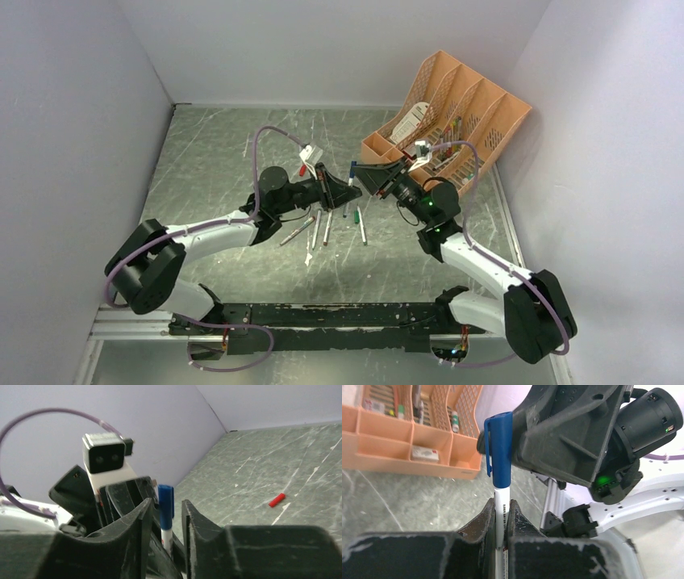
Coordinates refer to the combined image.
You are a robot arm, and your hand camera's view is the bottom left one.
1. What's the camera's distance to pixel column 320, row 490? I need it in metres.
around 0.369 metres
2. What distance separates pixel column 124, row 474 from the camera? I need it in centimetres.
around 22.5 centimetres
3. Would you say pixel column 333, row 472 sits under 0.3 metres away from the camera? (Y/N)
N
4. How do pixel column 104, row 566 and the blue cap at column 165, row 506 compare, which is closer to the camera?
pixel column 104, row 566
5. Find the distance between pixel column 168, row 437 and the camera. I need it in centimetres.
around 80.4 centimetres
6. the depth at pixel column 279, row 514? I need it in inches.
around 15.5 inches
